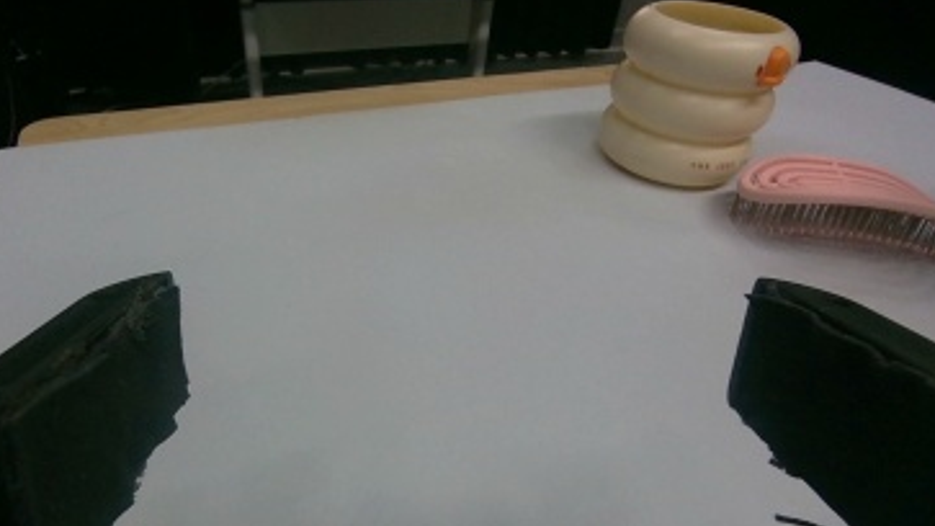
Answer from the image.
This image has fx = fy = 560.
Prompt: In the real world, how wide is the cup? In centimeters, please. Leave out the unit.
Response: 9.5

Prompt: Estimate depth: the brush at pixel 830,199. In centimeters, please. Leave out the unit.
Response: 31.5

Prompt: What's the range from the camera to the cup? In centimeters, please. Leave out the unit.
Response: 32.1

